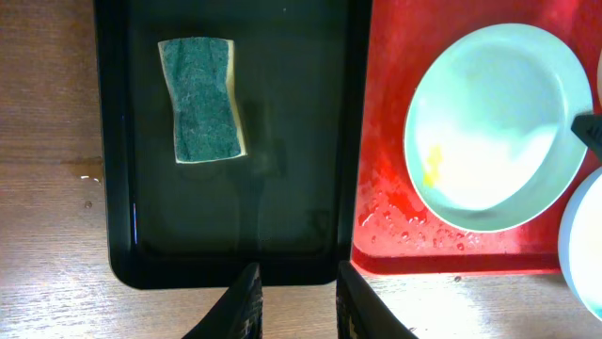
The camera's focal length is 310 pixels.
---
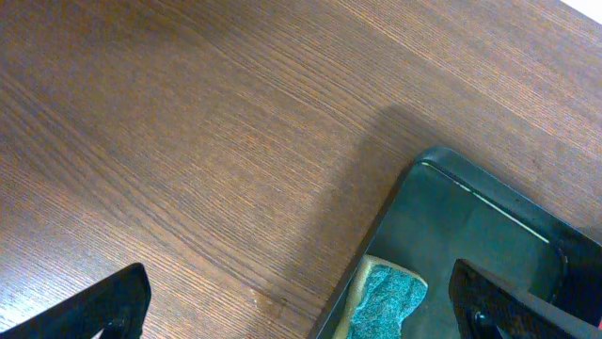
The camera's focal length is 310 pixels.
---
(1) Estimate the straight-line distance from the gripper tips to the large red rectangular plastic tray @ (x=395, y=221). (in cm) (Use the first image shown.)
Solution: 22.3
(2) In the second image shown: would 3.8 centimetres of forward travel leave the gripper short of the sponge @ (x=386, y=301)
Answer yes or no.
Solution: yes
